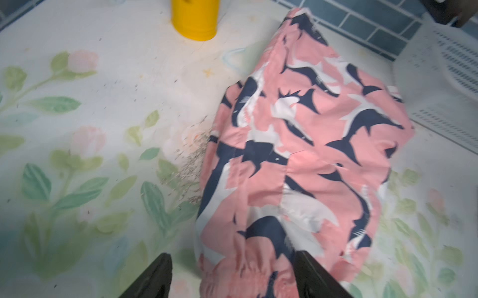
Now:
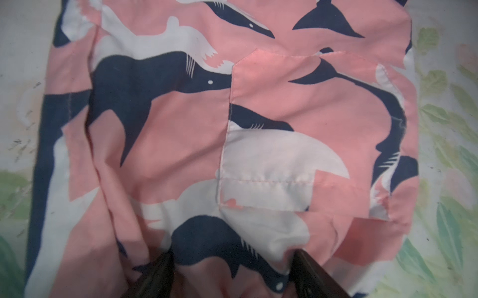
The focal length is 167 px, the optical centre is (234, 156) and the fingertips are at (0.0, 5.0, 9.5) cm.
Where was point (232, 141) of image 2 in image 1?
[286, 193]
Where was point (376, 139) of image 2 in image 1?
[353, 217]
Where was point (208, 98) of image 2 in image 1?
[275, 167]
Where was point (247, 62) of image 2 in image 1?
[297, 155]
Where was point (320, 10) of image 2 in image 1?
[342, 142]
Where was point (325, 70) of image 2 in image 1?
[336, 175]
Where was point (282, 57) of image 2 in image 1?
[315, 159]
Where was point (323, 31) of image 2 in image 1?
[341, 153]
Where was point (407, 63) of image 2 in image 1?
[380, 189]
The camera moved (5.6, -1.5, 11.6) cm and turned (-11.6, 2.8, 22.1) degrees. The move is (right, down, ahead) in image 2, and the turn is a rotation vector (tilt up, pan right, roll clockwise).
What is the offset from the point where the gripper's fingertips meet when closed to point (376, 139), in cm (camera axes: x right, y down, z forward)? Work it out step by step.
Same point in image 1: (353, 217)
Lens distortion: small, but non-square pixels can throw off triangulation
Estimated depth ~ 9.9 cm
Right of the camera = (x - centre x) * depth / focal length = (376 - 234) * 9.9 / 167 = 8.4 cm
Down from the camera = (y - centre y) * depth / focal length = (139 - 156) * 9.9 / 167 = -1.0 cm
From the fingertips = (right, down, depth) - fingertips = (8.4, -1.0, 9.9) - (0.0, 5.0, 9.5) = (8.4, -6.0, 0.4) cm
Is that point where the fingertips would close? no
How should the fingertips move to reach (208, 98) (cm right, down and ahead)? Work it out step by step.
Same point in image 1: (275, 167)
Lens distortion: small
With the camera's turn undone = (275, 167) rotated by (11.6, -2.8, -22.1) degrees = (262, 119)
Disparity in x = 262 - 208 = 54 px
Pixels from centre = 262 - 234 = 28 px
Depth = (focal length * move right - pixels from centre * move ahead) / disparity = (167 * 5.6 - 28 * 11.6) / 54 = (935.2 - 324.8) / 54 = 610.4 / 54 = 11.3 cm
Right of the camera ~ -1.8 cm
Down from the camera ~ -3.7 cm
From the fingertips = (right, down, depth) - fingertips = (-1.8, -3.7, 11.3) - (0.0, 5.0, 9.5) = (-1.8, -8.7, 1.8) cm
Is that point where the fingertips would close? no
